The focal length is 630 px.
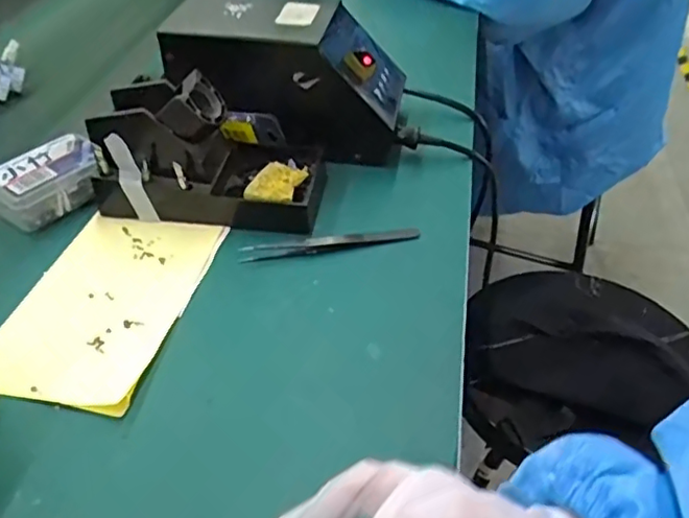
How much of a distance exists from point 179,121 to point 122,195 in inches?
2.94

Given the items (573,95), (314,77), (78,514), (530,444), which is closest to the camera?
(78,514)

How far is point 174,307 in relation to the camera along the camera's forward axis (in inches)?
16.04

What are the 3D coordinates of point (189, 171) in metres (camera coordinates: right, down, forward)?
(-0.114, -0.064, 0.462)

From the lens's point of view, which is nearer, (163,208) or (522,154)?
(163,208)

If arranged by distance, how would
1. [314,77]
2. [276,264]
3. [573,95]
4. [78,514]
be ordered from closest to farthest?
[78,514], [276,264], [314,77], [573,95]

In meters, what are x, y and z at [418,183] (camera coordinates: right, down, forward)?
(0.060, -0.062, 0.513)

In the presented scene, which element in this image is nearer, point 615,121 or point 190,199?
point 190,199

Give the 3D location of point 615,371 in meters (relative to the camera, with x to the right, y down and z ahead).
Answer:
(0.294, 0.122, 0.684)

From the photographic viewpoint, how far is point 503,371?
71.4cm

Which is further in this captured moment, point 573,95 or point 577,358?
point 573,95

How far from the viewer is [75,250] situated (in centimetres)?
44.8

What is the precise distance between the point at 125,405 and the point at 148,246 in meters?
0.137

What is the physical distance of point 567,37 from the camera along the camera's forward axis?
98.2 cm

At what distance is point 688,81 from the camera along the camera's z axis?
2554 mm

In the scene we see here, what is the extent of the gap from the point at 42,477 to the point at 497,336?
520 mm

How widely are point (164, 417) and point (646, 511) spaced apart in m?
0.241

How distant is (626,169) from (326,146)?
2.556 feet

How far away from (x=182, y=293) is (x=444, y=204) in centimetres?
21.2

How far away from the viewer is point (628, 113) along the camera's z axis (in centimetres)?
103.8

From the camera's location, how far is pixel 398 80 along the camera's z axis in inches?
22.28

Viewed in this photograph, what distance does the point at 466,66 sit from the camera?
0.881 meters

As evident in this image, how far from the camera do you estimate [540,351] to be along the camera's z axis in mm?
703
